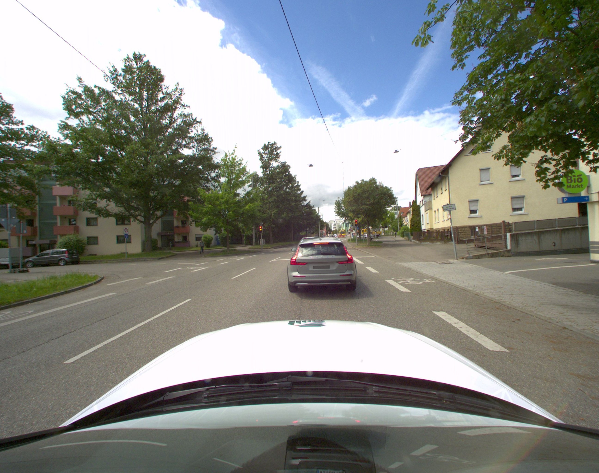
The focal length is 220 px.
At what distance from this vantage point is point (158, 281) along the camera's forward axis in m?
9.41

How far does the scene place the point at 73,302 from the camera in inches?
256

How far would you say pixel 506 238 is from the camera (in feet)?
40.8

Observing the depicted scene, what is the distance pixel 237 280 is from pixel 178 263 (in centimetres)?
1118

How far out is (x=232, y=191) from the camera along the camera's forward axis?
23.8m

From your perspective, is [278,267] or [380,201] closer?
[278,267]

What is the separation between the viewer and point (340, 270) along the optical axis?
18.0 ft

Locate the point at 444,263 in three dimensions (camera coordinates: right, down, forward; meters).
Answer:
(6.77, 1.35, 10.75)

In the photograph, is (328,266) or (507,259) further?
(507,259)

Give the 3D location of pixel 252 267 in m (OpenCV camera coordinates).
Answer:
(-2.88, 1.76, 12.57)

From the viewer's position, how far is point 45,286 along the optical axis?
7.65 metres

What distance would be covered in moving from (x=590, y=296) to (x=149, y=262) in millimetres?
24062

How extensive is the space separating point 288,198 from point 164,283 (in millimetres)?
26798

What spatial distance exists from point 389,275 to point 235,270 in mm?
7553

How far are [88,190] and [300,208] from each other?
33577 mm

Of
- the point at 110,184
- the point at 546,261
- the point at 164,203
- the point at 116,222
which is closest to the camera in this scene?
the point at 546,261

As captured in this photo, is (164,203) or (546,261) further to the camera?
(164,203)

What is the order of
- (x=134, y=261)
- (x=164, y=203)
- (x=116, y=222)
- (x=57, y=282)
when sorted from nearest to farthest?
(x=57, y=282) < (x=134, y=261) < (x=164, y=203) < (x=116, y=222)

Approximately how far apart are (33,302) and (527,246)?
69.7 ft

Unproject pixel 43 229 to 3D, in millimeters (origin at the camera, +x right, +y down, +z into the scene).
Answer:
(-36789, -794, 31663)

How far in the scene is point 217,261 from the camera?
17360 millimetres

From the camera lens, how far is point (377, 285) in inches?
264

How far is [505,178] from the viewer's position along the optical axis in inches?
820
